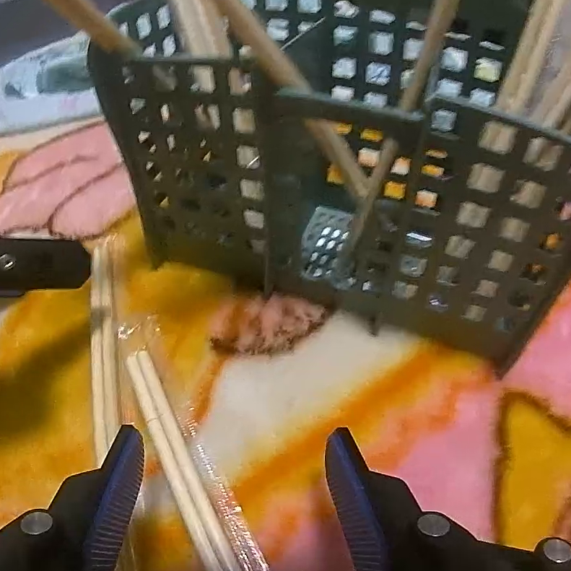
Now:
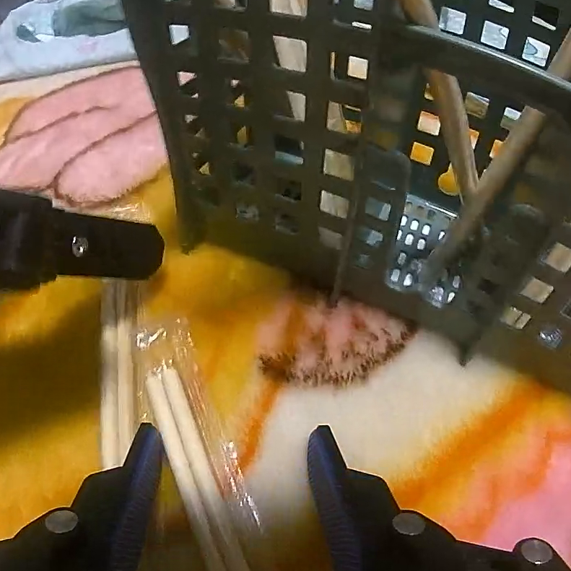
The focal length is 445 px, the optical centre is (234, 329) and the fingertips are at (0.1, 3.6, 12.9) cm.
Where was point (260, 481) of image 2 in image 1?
[212, 429]
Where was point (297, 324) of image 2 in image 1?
[239, 313]
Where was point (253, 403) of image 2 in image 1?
[206, 371]
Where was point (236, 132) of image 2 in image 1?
[180, 174]
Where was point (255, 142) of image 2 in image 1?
[195, 180]
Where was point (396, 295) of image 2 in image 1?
[310, 284]
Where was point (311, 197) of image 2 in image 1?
[237, 216]
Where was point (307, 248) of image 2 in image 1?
[243, 256]
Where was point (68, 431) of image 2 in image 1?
[68, 406]
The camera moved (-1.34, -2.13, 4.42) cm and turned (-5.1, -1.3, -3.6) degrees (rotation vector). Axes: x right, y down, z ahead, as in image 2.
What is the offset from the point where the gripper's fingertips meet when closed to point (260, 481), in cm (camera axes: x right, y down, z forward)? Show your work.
Match in image 1: (212, 429)
Lens distortion: small
With the camera's turn undone = (212, 429) rotated by (5.1, 1.3, 3.6) degrees = (217, 387)
Shift in y = 387 - 481 = -94 px
Pixels from centre = 387 - 329 = 58 px
Depth = (focal length · move down - pixels from centre · move ahead) / shift = (445 · (-2.13) - 58 · 4.42) / (-94) = (-947.85 - 256.36) / (-94) = -1204.21 / (-94) = 12.8 cm
Right of the camera ≈ 0.8 cm
Down from the camera ≈ 4.6 cm
Offset = (right, down, depth) - fingertips = (0.8, 4.6, 12.8) - (0.1, 3.6, 12.9) = (0.7, 1.0, -0.1) cm
Between the fingers? yes
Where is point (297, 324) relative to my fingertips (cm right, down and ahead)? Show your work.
Match in image 1: (239, 313)
Lens distortion: small
With the camera's turn undone = (239, 313) rotated by (5.1, 1.3, 3.6) degrees = (251, 274)
Shift in y = 274 - 324 = -50 px
Pixels from centre = 274 - 329 = -55 px
Depth = (focal length · move down - pixels from centre · move ahead) / shift = (445 · (-2.13) - (-55) · 4.42) / (-50) = (-947.85 - (-243.1)) / (-50) = -704.75 / (-50) = 14.1 cm
Right of the camera = (x - centre x) · depth / focal length = (297 - 234) · 14.1 / 445 = 2.0 cm
Down from the camera = (y - centre y) · depth / focal length = (324 - 329) · 14.1 / 445 = -0.2 cm
Offset = (right, down, depth) - fingertips = (2.0, -0.2, 14.1) - (0.1, 3.6, 12.9) = (1.9, -3.8, 1.2) cm
Between the fingers? no
